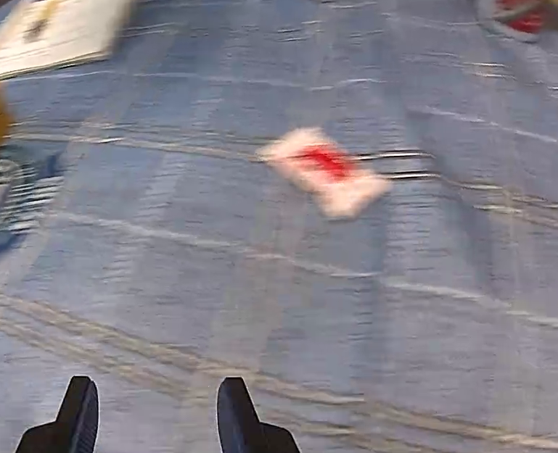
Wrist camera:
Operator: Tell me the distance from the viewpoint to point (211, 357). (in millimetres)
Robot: Looks like 218mm.
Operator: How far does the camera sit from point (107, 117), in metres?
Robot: I'd estimate 0.334m.
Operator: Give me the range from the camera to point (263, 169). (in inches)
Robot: Maybe 11.5in.
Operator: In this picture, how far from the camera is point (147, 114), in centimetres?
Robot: Estimated at 33.1cm.
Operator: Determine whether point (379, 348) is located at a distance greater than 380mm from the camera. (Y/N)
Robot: N
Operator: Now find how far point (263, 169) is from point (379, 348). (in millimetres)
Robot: About 136mm apart.
